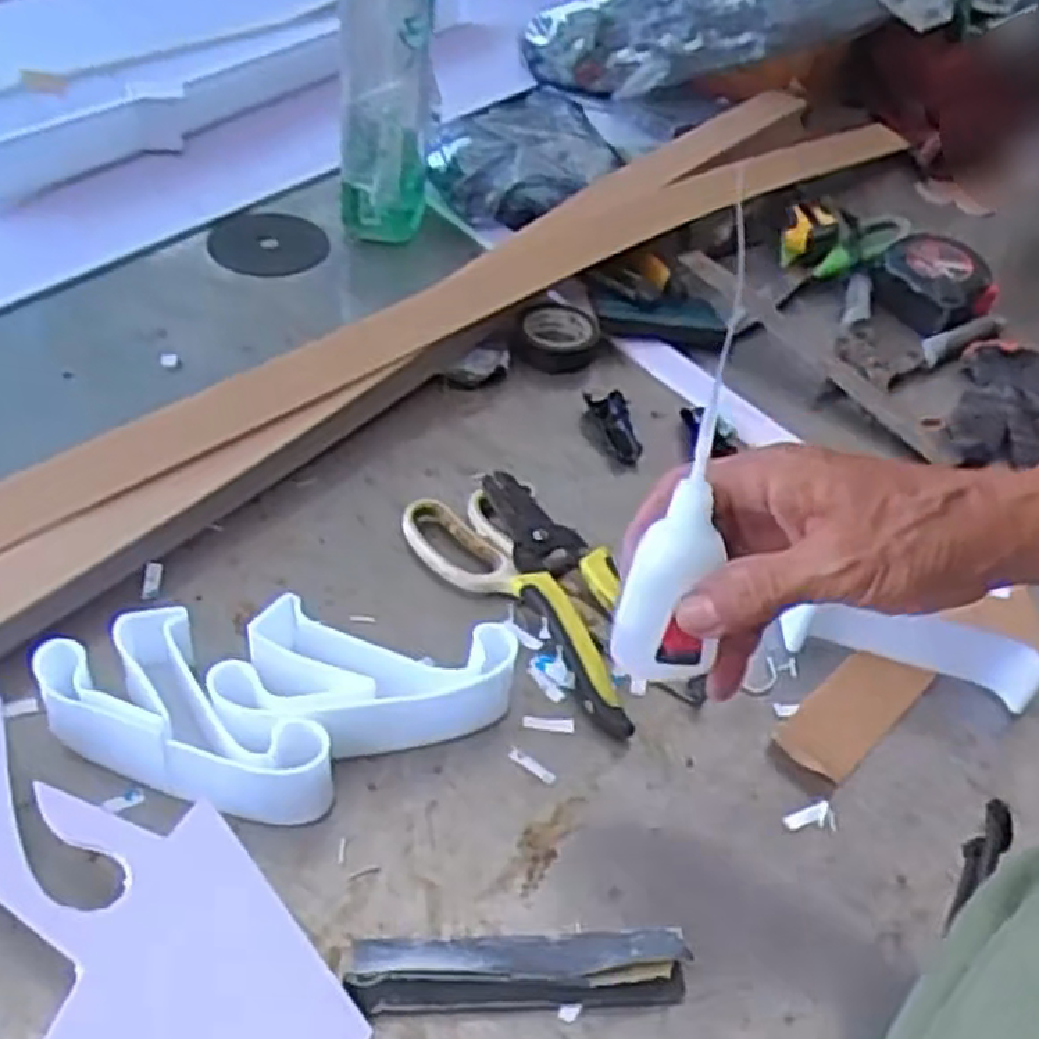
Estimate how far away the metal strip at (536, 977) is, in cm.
43.9
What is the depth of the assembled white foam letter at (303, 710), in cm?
50.0
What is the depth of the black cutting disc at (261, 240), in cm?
82.4
